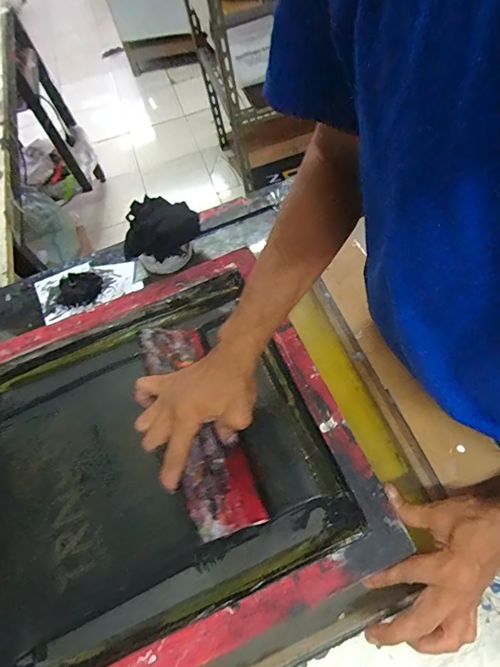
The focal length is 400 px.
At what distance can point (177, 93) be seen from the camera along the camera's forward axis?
205.1 cm

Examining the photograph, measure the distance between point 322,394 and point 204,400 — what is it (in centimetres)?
13.9

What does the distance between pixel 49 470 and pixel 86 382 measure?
0.109 m

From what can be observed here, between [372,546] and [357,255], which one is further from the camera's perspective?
[357,255]

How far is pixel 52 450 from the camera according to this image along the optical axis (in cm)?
48.7

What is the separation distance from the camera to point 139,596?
40.7 cm

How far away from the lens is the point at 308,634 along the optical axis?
38.4 centimetres

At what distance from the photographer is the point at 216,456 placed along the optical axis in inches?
17.02

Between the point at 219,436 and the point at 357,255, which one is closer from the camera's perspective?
the point at 219,436

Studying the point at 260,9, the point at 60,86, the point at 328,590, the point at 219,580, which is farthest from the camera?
the point at 60,86

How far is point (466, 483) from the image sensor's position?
1.391 feet

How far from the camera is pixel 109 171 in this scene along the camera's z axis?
5.955 feet

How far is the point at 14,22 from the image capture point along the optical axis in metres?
1.175

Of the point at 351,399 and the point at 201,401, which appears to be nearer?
the point at 201,401

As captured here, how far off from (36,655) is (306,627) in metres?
0.256

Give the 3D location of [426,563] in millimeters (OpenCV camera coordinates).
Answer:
(157, 204, 352)

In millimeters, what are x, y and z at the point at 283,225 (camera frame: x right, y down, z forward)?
(35, -107, 398)

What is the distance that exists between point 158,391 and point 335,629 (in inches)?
11.28

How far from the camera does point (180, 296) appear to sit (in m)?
0.545

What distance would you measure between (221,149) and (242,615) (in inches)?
71.16

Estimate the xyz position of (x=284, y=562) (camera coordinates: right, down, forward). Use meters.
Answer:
(0.036, 0.231, 0.406)

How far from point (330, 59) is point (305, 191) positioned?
10.8cm

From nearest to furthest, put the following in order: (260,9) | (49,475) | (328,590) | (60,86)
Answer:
(328,590)
(49,475)
(260,9)
(60,86)
